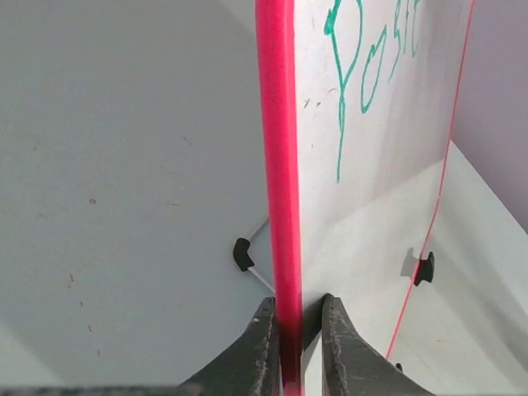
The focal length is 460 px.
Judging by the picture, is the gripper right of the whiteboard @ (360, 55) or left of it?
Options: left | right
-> left
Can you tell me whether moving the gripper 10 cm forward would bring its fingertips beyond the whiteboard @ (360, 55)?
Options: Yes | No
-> Yes
